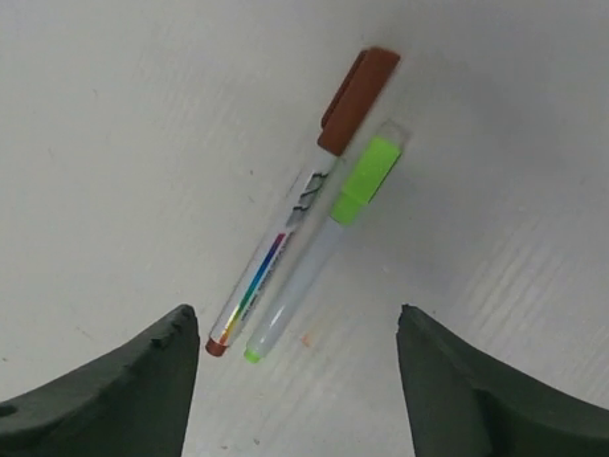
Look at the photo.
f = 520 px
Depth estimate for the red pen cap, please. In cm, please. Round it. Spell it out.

eighteen centimetres

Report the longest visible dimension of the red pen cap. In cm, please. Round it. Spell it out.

four centimetres

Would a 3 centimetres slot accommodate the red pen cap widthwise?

yes

